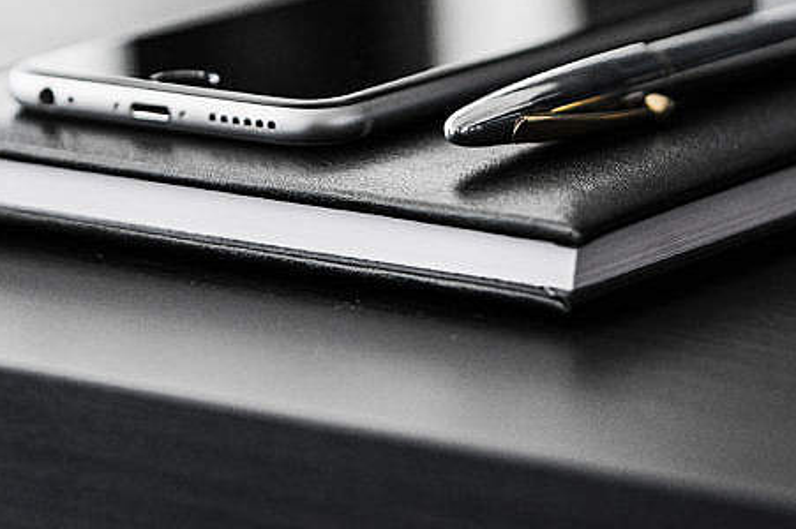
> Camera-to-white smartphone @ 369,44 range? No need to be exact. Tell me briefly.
It's 26 inches away.
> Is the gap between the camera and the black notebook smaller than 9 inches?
No
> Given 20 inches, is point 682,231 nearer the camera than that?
No
